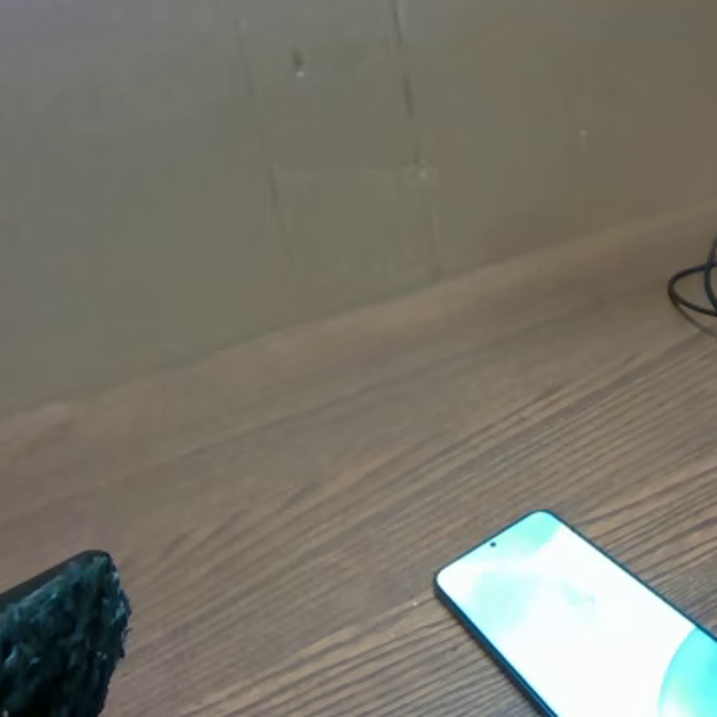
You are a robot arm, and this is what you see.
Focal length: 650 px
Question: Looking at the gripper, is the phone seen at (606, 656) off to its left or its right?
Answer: Right

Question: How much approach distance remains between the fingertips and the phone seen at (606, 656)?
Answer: Roughly 0.114 m

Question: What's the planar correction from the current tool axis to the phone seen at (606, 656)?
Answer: Right: 0.068 m, down: 0.154 m

